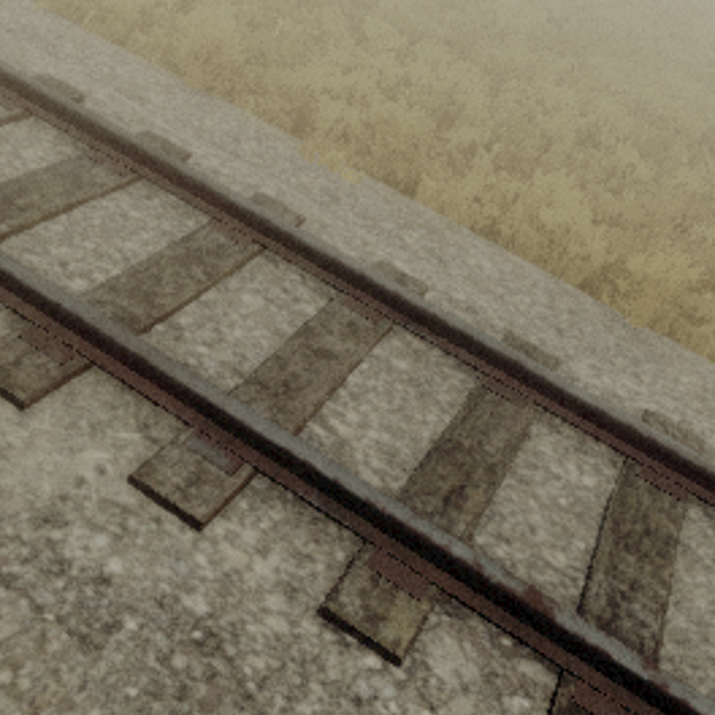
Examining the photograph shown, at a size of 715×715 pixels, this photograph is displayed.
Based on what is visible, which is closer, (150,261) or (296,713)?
(296,713)

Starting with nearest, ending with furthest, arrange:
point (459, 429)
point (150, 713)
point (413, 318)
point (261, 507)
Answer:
point (150, 713) → point (261, 507) → point (459, 429) → point (413, 318)

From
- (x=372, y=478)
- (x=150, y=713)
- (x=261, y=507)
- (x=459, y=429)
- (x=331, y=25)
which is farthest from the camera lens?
(x=331, y=25)

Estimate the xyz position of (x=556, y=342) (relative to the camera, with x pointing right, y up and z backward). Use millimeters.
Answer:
(1366, 130, -5926)

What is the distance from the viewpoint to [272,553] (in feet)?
13.0

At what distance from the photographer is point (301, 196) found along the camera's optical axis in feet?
21.3

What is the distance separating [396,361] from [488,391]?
22.2 inches

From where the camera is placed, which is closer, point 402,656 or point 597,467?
point 402,656

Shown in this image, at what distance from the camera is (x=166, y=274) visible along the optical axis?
507 centimetres

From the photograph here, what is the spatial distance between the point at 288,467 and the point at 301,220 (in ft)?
7.49

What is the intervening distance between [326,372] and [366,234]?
5.70 ft

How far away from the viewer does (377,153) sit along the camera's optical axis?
25.4ft

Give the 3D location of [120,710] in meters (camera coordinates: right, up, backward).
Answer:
(-0.83, -1.21, -3.49)

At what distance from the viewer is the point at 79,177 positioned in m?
5.54

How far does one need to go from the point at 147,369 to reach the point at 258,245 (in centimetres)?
154

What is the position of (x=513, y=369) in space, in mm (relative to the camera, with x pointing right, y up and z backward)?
(938, -42, -5237)

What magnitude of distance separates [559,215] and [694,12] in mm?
13955

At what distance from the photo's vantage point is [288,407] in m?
4.57

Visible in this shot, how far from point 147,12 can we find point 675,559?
8051 millimetres

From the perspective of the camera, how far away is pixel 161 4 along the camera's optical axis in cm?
984

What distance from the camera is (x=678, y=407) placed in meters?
5.81

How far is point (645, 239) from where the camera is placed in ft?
27.7
